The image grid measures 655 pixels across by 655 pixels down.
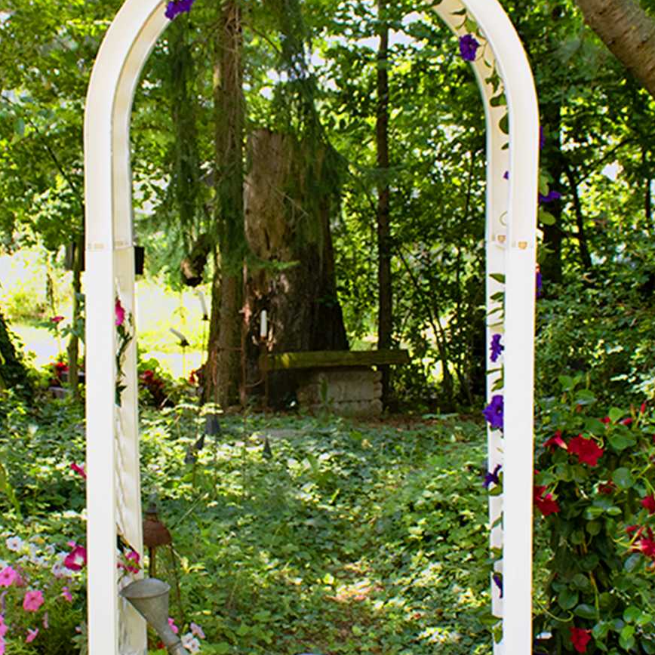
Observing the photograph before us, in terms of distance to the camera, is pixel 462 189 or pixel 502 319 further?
pixel 462 189

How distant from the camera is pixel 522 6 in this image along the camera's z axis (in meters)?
9.27

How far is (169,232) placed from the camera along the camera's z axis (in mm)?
7769

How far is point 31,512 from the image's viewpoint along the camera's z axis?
5.09 metres

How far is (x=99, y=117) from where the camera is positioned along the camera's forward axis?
2763 mm

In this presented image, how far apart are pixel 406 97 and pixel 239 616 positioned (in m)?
6.58

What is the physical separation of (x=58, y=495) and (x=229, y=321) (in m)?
3.12

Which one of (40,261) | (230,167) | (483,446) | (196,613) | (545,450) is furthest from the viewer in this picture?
(40,261)

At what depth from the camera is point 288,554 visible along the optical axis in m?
4.88

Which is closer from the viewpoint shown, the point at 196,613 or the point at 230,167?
the point at 196,613

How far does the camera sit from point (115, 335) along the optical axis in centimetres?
288

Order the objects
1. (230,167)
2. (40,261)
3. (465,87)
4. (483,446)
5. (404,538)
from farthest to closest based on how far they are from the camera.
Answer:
(40,261), (465,87), (230,167), (483,446), (404,538)

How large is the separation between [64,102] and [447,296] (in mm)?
3562

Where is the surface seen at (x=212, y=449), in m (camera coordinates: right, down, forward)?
(-0.65, 0.69, 6.32)

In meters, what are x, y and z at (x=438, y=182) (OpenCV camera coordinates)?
(0.94, -1.22, 9.62)

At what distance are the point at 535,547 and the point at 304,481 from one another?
281 centimetres

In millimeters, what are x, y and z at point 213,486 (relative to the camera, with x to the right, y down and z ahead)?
(-567, 788, 5551)

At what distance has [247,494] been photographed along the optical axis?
5525 mm

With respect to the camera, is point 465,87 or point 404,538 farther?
point 465,87

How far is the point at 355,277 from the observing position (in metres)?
10.4

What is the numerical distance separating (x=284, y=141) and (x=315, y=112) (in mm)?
1012

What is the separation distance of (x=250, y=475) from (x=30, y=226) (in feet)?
17.0

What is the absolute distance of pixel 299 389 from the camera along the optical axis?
8627mm
